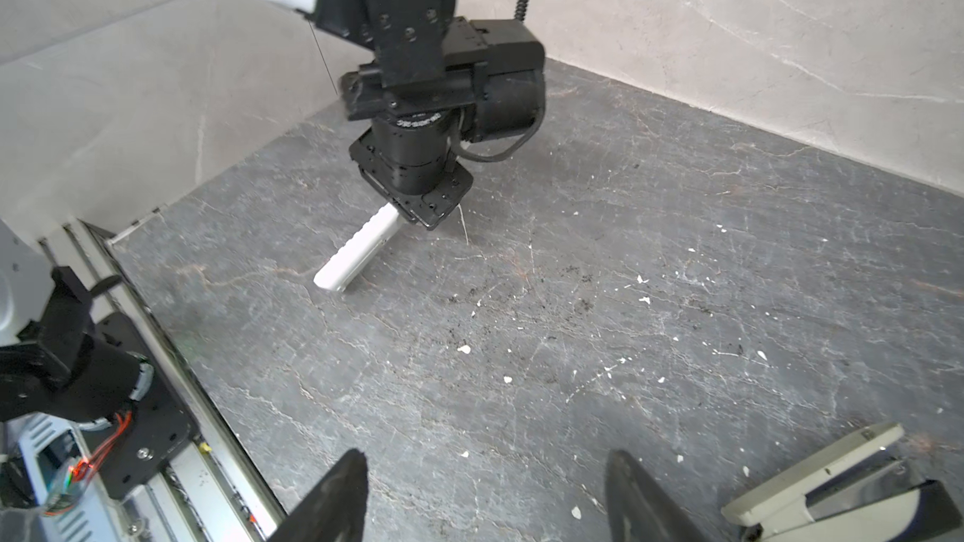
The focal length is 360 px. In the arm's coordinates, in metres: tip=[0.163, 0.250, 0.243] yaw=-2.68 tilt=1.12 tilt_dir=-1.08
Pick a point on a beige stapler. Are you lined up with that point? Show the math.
Beige stapler: at (851, 501)
Where the gripper would land if lowered straight down: (502, 523)
Offset right in the picture ≈ 0.250 m
Offset up in the picture ≈ 0.006 m
Picture right, in the arm's axes = (cos(yaw), sin(yaw)) = (cos(-2.68), sin(-2.68)) = (-0.895, -0.445)
Picture up, in the arm's axes = (-sin(yaw), cos(yaw)) = (0.445, -0.895)
Move = offset right × picture right + offset up × picture up = 0.250 × (-0.895, -0.445) + 0.006 × (0.445, -0.895) = (-0.221, -0.117) m
Goal = tip + move = (0.163, 0.250) + (-0.221, -0.117) = (-0.058, 0.133) m
Distance to move = √((-0.221)² + (-0.117)²) = 0.250 m
Lined up (within 0.02 m)? 0.250 ≥ 0.02, so no
